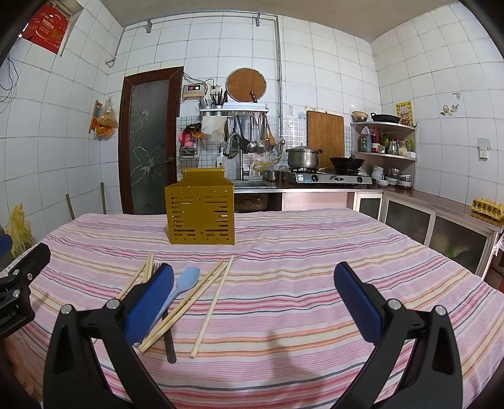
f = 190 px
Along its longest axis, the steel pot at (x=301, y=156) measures 0.233 metres.
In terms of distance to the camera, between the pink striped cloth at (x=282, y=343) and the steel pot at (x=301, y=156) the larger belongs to the steel pot.
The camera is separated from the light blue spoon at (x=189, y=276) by 0.281 metres.
